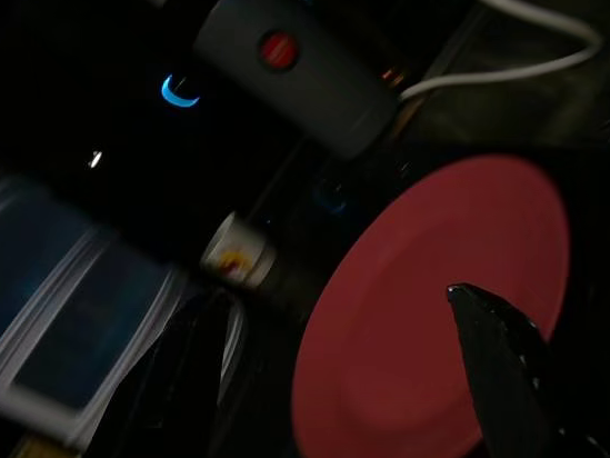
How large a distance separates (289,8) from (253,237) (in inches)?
11.21

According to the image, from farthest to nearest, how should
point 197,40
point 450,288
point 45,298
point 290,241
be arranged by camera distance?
point 290,241 > point 197,40 > point 45,298 > point 450,288

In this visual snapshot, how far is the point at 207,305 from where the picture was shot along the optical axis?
9.6cm

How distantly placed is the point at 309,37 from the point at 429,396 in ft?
1.367

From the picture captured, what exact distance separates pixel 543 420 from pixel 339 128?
0.514 m

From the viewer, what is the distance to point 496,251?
0.257m

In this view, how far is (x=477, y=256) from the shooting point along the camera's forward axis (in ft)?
0.888

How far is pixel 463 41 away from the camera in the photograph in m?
0.582

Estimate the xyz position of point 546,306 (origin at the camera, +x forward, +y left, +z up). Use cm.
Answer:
(19.5, -10.5, -3.4)

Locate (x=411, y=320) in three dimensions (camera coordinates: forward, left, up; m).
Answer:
(0.293, -0.069, -0.059)

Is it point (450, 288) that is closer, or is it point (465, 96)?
point (450, 288)

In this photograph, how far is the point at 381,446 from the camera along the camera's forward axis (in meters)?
0.240

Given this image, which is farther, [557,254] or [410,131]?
[410,131]

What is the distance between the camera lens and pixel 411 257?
1.095 feet

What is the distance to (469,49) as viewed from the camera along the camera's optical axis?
578 mm

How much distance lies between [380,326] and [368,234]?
0.286 ft

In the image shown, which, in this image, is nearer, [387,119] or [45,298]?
[45,298]

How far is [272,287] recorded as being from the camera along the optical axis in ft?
1.867

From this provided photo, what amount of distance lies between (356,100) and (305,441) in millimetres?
393

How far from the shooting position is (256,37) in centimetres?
50.0

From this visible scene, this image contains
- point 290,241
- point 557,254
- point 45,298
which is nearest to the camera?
point 557,254

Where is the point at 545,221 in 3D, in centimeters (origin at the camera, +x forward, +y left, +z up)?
(22.0, -11.8, 0.4)

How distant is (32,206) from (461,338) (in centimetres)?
53.3
